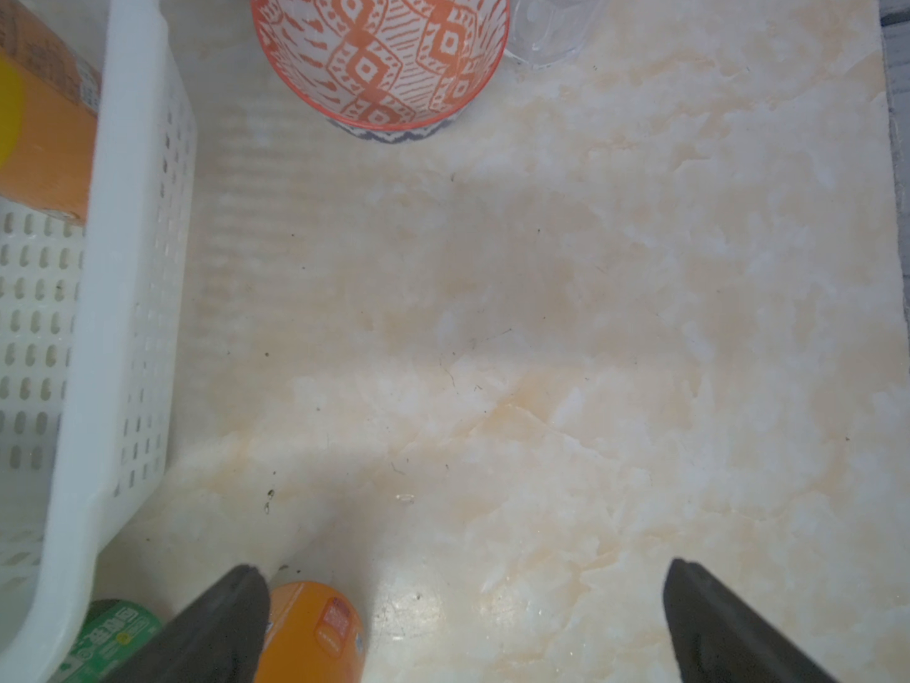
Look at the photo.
[request] For someone being photographed and looking back at this camera, is the green can located at (120, 627) on their right or left?
[reply] right
[request] Suppose someone exchanges the positions of the orange can located at (316, 627) and the green can located at (120, 627); where would the green can located at (120, 627) sit relative to the orange can located at (316, 627) in the photo, left or right?
[reply] right
